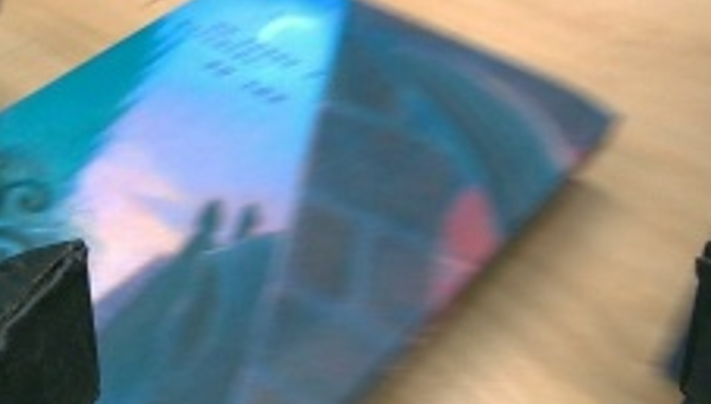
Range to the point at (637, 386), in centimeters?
I'd say 18.7 centimetres.

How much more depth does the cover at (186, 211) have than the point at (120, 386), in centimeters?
That's about 3.7 centimetres.

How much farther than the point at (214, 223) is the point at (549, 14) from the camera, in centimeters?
About 12.6 centimetres further away.

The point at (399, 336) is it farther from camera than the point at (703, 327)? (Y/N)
Y

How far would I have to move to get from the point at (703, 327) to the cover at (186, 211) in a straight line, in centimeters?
I'd say 14.3 centimetres.

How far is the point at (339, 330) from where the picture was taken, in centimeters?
Its depth is about 16.7 centimetres.

